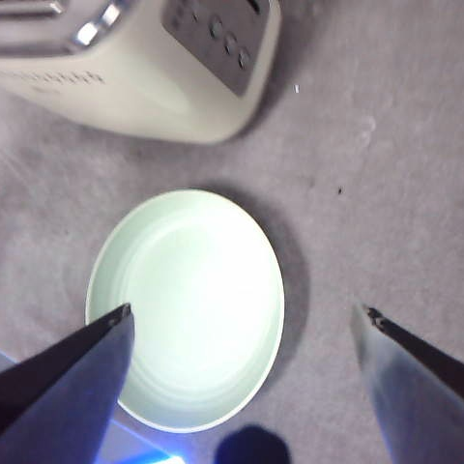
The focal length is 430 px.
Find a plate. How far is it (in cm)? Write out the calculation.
Position in the image: (186, 309)
Opposite edges: (144, 201), (233, 416)
Size in the image = sqrt((233 - 144)**2 + (416 - 201)**2) = 233 px
Real size ~ 19.9 cm
Distance from the camera = focal length * real size / size in the image = 430 * 19.9 / 233 = 36.7 cm
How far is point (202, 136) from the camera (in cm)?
36.7
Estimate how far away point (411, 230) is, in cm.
31.8
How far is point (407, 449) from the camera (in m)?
0.099
